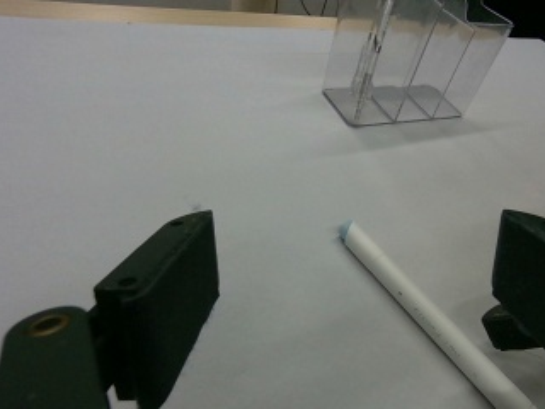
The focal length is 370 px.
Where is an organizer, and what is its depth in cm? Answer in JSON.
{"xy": [416, 46], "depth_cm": 26.0}
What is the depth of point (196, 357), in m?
0.147
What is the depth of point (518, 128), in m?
0.358
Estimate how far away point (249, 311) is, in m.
0.166
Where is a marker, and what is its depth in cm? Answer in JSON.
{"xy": [460, 355], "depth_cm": 16.5}
